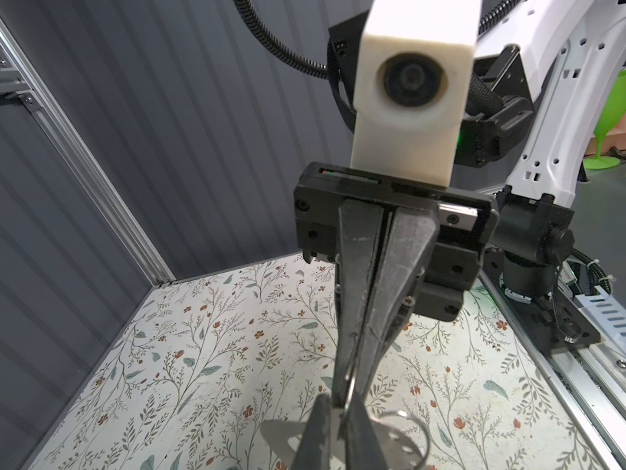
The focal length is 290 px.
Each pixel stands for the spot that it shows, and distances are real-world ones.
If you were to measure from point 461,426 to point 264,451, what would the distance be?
0.757 feet

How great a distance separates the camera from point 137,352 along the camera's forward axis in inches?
22.77

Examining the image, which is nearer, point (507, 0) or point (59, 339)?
point (507, 0)

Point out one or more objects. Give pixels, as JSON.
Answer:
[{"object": "keyring", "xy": [397, 450]}]

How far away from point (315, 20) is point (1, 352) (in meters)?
0.711

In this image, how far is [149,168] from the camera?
684 millimetres

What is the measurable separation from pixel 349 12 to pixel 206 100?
311mm

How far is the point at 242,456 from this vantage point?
35.6cm

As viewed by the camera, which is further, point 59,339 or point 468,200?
point 59,339

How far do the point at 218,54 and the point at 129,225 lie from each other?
43.1 centimetres

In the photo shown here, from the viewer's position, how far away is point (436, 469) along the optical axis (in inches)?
11.05

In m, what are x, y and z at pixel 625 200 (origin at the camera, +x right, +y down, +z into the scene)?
(0.570, -0.059, 0.488)

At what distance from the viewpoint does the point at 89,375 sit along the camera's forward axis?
22.85 inches

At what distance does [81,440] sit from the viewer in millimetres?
453

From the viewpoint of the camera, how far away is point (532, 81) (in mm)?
220

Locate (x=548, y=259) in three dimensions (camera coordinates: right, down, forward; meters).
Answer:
(0.284, 0.027, 0.330)

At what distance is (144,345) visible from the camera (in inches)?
23.17

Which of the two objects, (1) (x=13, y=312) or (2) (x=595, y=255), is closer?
(2) (x=595, y=255)
